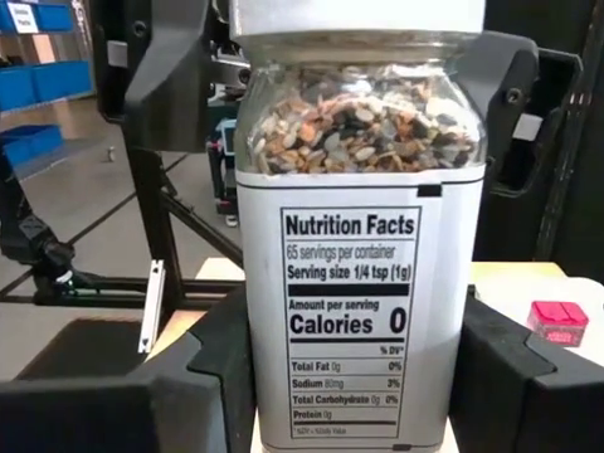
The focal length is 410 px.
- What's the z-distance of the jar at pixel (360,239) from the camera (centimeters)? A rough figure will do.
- 7 cm
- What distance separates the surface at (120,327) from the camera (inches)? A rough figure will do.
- 80 in
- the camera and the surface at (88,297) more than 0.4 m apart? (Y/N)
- Y
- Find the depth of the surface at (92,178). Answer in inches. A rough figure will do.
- 168 in
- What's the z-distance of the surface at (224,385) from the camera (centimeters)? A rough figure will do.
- 6 cm
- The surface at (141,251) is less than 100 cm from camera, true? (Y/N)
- N
